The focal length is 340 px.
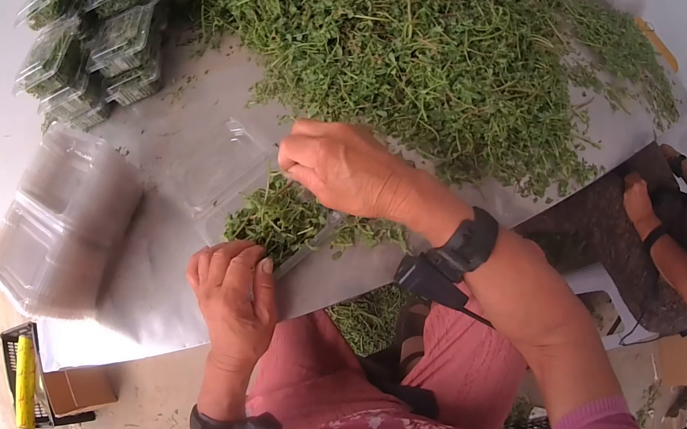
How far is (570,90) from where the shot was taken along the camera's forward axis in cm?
47.5

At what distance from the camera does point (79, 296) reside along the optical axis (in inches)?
12.51

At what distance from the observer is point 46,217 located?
278 millimetres

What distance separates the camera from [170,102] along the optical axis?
0.489 metres

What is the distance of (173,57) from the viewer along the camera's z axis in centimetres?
52.8

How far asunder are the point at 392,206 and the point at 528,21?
495mm

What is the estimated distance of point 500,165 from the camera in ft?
1.348

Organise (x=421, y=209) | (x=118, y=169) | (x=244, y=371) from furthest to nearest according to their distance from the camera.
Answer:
(x=118, y=169) → (x=244, y=371) → (x=421, y=209)

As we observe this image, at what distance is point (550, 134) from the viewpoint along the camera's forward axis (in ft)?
1.350

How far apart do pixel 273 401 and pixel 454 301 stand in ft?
1.009

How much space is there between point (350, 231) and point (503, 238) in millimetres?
181

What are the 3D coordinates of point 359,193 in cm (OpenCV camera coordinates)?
(1.3, -1.7, 27.3)

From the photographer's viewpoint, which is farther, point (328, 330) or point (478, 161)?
point (328, 330)

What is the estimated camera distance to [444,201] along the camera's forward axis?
0.272m

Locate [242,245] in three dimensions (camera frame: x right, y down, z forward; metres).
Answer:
(-0.101, 0.032, 0.329)

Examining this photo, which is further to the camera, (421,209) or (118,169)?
(118,169)

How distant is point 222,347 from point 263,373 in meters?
0.250

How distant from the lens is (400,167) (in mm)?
278

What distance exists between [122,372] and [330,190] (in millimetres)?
1331

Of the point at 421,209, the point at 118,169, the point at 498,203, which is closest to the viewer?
the point at 421,209

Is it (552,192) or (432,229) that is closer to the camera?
(432,229)

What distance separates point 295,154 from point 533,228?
0.813 meters

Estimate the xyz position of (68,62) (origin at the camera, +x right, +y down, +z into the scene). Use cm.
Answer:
(-43.3, -24.6, 36.6)
